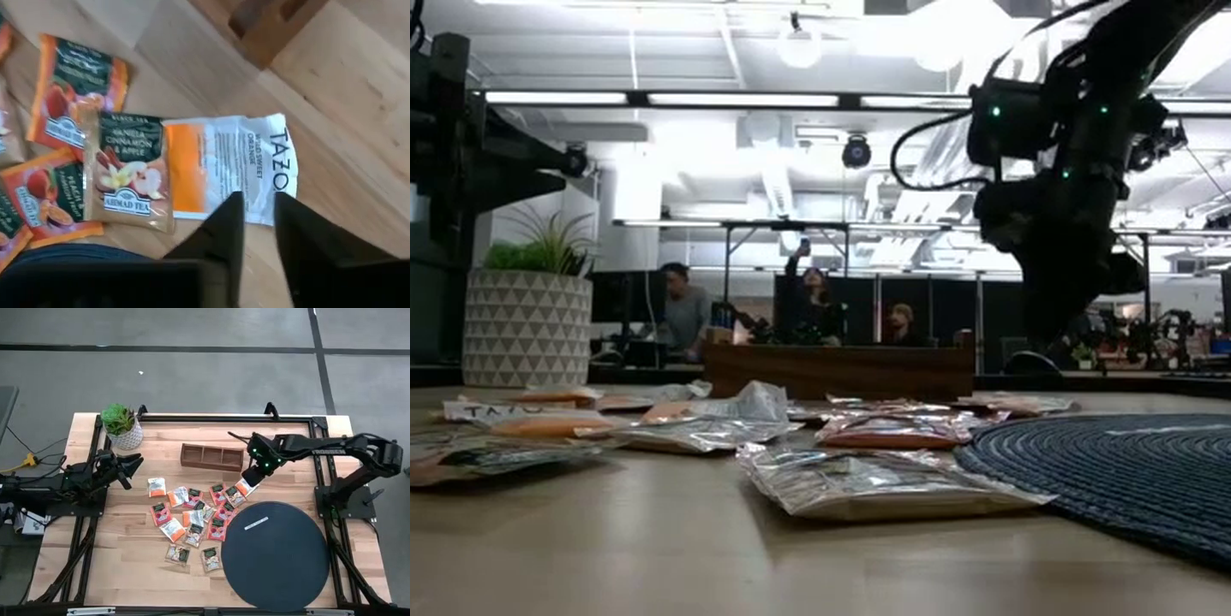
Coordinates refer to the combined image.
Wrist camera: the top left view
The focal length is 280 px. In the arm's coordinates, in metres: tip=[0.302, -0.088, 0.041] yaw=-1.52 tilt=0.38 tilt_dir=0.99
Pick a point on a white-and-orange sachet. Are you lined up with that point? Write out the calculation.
White-and-orange sachet: pixel (229, 169)
Going straight down, the gripper lands at: (278, 179)
Error right in the image ≈ -0.028 m
Error up in the image ≈ 0.003 m
Image right, in the arm's axes = (cos(yaw), sin(yaw)) = (cos(-1.52), sin(-1.52)) = (0.051, -0.999)
Image up, in the arm's axes = (-sin(yaw), cos(yaw)) = (0.999, 0.051)
Move = error right × image right + error up × image up = -0.028 × (0.051, -0.999) + 0.003 × (0.999, 0.051) = (0.002, 0.028) m
Goal = tip + move = (0.302, -0.088) + (0.002, 0.028) = (0.304, -0.060) m
Length of the move = √(0.002² + 0.028²) = 0.028 m
Lined up (within 0.02 m)? 0.028 ≥ 0.02, so no
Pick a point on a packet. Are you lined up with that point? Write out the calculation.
Packet: pixel (126, 171)
Going straight down, the gripper lands at: (278, 179)
Error right in the image ≈ -0.095 m
Error up in the image ≈ -0.001 m
Image right, in the arm's axes = (cos(yaw), sin(yaw)) = (cos(-1.52), sin(-1.52)) = (0.051, -0.999)
Image up, in the arm's axes = (-sin(yaw), cos(yaw)) = (0.999, 0.051)
Move = error right × image right + error up × image up = -0.095 × (0.051, -0.999) + (-0.001) × (0.999, 0.051) = (-0.006, 0.095) m
Goal = tip + move = (0.302, -0.088) + (-0.006, 0.095) = (0.296, 0.007) m
Length of the move = √((-0.006)² + 0.095²) = 0.095 m
Lined up (within 0.02 m)? 0.095 ≥ 0.02, so no
